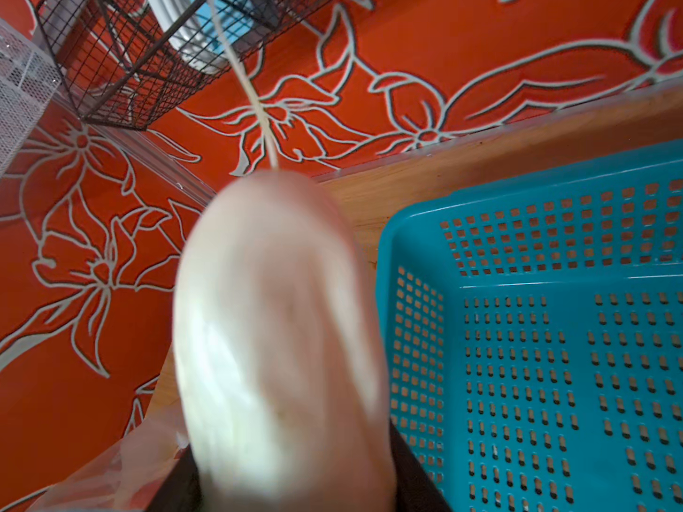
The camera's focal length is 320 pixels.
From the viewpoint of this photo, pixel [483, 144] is 0.421 m away.
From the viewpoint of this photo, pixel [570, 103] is 0.400 m away.
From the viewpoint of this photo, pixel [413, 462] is 0.080 m away.
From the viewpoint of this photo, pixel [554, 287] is 0.316 m away.
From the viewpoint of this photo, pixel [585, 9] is 0.319 m away.
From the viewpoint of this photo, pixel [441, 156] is 0.445 m away.
